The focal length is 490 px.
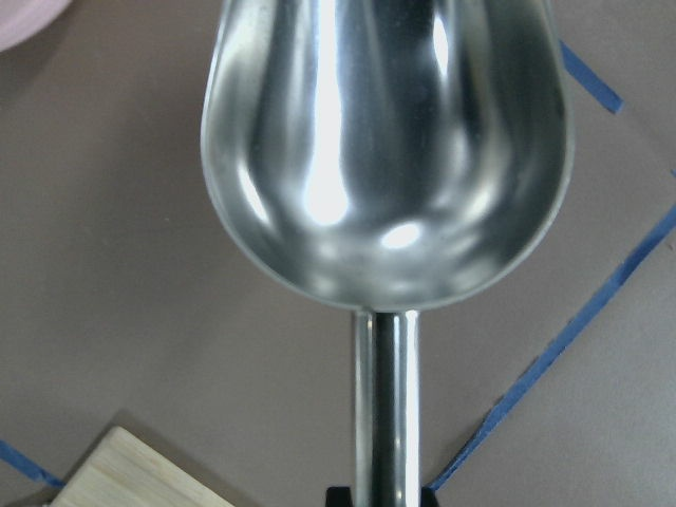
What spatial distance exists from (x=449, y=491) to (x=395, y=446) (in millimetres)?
238

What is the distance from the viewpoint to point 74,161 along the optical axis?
276mm

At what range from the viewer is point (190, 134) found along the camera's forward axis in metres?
0.278

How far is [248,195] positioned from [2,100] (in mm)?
214

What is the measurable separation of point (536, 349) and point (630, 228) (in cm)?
9.3

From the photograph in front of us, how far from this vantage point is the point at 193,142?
10.96 inches

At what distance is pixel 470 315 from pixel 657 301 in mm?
120

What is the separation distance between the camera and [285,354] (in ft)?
0.977

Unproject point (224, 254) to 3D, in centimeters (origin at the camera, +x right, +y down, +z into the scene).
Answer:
(-6.8, 0.1, 28.8)

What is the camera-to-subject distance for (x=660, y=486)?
0.324 meters

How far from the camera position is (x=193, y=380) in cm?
29.7

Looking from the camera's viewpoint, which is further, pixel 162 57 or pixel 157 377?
pixel 157 377

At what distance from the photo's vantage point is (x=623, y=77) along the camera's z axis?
0.942 feet

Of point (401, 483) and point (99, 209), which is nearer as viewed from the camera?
point (401, 483)

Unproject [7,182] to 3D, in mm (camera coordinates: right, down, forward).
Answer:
(-188, -39, 275)

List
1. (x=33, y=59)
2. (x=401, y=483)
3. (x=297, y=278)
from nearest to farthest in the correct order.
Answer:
(x=401, y=483)
(x=297, y=278)
(x=33, y=59)

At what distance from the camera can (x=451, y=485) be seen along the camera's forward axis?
31.5 centimetres

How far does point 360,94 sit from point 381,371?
0.079m

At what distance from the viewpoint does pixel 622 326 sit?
0.307 m

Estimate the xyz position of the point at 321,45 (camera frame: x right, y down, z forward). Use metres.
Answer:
(-0.005, -0.060, 0.143)

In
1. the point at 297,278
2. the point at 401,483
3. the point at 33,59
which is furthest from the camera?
the point at 33,59

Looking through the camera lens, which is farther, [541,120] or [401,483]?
[541,120]

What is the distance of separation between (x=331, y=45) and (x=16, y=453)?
30.8 cm
